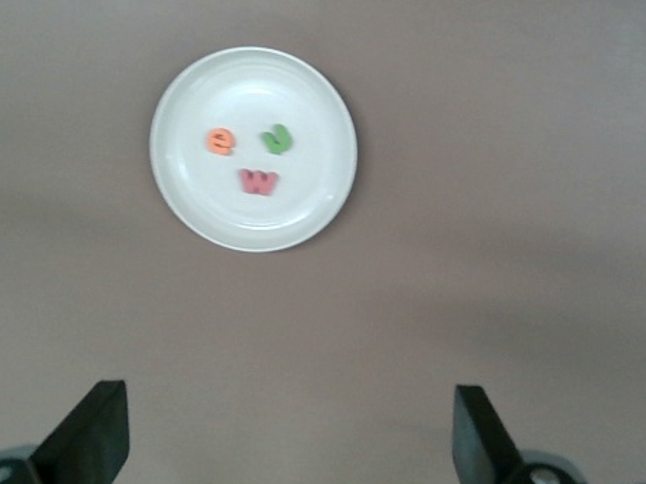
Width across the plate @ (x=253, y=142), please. Close to 19.9 centimetres.
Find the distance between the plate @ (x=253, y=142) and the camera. 55.2 centimetres, roughly.
